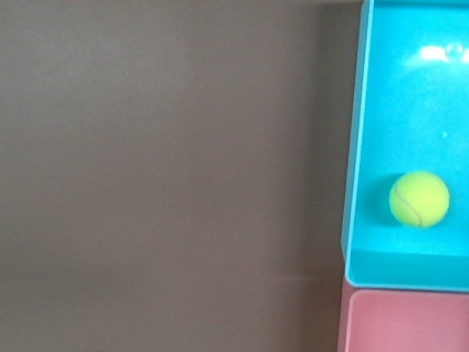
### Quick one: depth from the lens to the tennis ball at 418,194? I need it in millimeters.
470 millimeters.

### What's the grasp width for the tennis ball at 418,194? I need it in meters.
0.063 meters.

